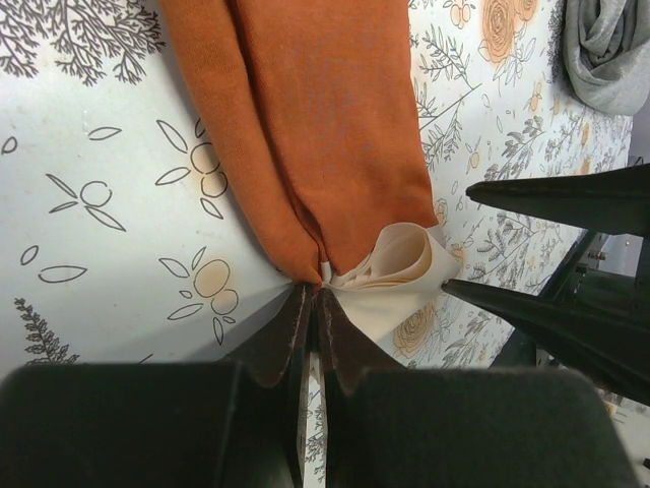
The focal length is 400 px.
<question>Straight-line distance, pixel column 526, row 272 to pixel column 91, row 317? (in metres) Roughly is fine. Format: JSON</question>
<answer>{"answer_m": 0.32}</answer>
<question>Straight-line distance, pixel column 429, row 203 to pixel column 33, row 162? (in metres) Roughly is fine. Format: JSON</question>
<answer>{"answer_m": 0.14}</answer>
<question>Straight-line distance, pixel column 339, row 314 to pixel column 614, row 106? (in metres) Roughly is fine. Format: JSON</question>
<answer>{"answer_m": 0.39}</answer>
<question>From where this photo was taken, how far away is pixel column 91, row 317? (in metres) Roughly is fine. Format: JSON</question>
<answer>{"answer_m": 0.10}</answer>
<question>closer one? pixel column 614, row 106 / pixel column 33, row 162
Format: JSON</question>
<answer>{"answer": "pixel column 33, row 162"}</answer>
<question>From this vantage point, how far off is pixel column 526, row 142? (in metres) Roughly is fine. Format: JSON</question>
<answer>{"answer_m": 0.28}</answer>
